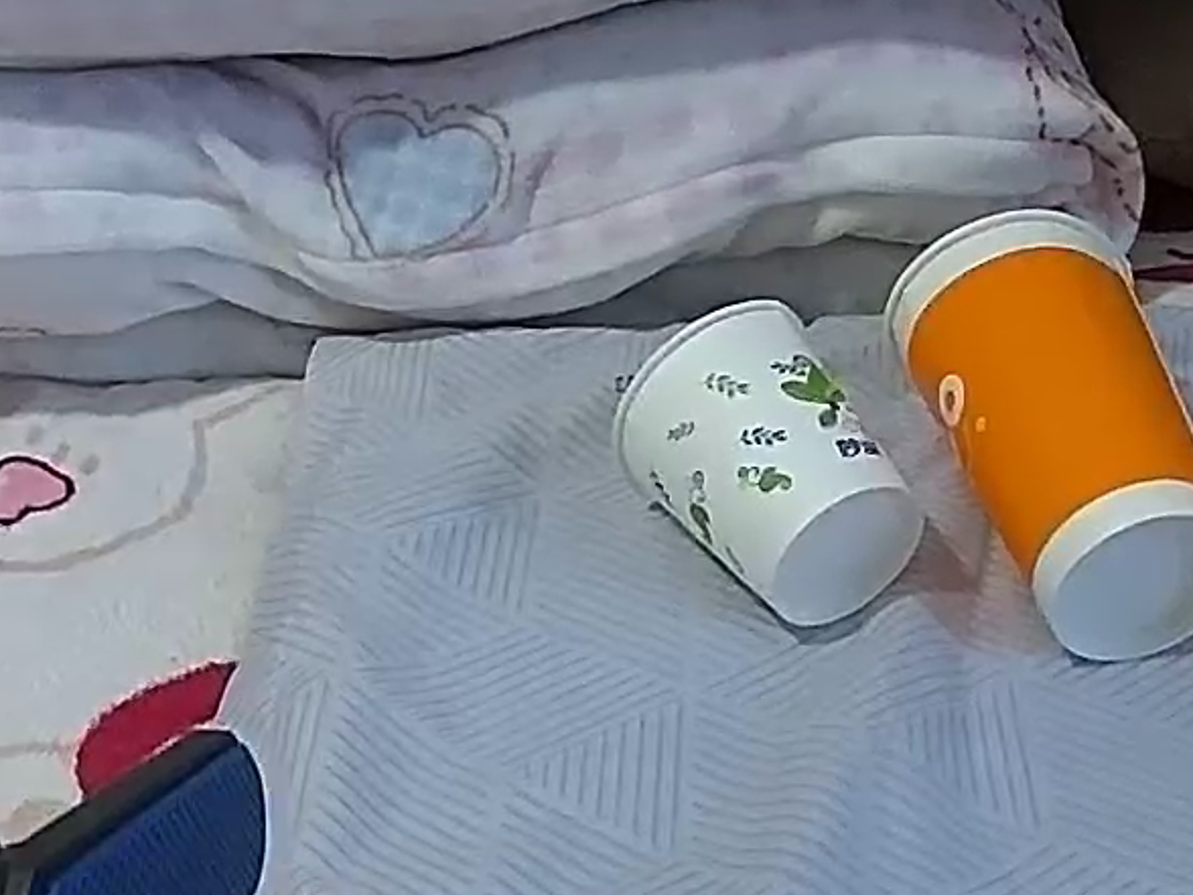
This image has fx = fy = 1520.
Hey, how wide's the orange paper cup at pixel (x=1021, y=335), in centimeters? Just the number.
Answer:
6.8
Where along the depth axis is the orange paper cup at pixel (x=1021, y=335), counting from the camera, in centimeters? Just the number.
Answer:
46.4
